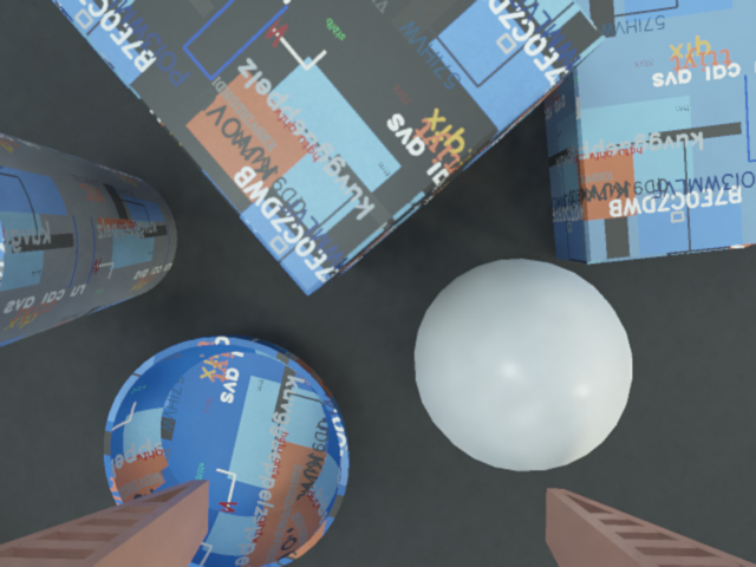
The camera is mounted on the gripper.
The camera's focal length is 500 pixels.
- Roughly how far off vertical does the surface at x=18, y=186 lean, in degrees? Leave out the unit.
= 3
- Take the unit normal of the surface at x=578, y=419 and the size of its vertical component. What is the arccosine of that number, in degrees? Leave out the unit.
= 23
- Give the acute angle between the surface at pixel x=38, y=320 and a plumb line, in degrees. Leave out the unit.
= 4
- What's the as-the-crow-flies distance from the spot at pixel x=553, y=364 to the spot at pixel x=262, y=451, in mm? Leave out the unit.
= 107
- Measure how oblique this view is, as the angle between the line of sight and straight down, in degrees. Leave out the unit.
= 7
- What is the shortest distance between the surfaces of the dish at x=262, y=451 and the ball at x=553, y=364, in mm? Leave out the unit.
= 26
